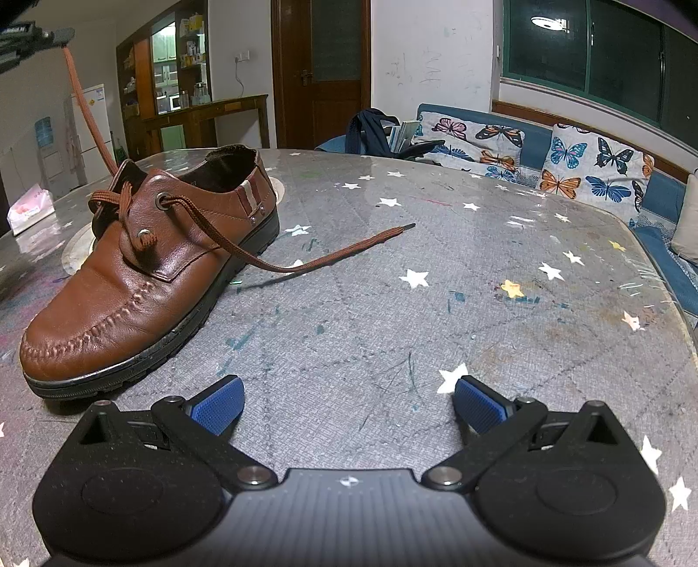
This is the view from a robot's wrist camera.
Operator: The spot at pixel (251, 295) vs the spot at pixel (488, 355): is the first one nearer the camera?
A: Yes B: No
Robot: B
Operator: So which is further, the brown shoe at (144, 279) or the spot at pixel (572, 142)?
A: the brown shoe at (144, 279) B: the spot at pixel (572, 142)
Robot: B
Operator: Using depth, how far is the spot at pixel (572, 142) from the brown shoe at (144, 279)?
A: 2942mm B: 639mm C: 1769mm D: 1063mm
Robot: C
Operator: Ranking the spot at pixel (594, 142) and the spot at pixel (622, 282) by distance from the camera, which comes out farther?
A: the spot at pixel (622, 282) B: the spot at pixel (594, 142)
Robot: B
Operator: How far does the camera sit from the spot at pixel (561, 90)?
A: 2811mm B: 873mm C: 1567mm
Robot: C
